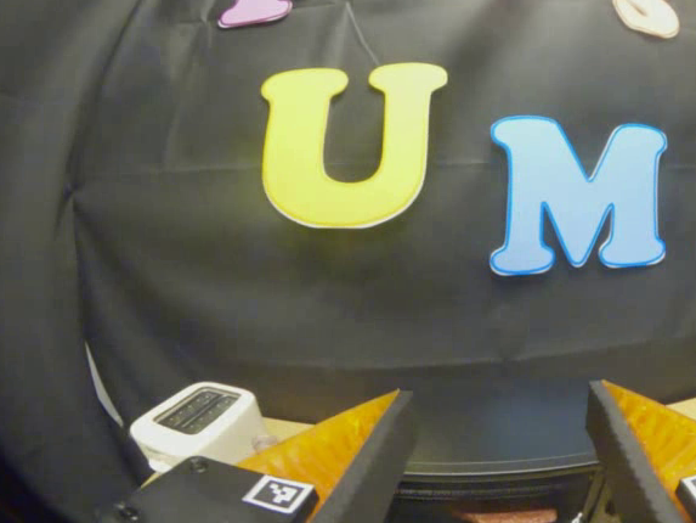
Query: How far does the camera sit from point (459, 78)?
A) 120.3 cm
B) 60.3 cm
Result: B)
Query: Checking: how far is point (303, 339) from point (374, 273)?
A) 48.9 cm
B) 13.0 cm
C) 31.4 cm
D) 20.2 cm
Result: D)
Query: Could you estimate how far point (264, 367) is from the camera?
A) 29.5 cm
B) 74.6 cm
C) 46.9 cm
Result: B)
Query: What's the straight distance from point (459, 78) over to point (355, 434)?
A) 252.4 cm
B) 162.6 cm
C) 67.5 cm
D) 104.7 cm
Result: C)
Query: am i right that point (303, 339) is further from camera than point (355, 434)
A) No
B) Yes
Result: B)
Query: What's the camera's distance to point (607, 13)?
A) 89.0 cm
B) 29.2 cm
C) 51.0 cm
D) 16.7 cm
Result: C)
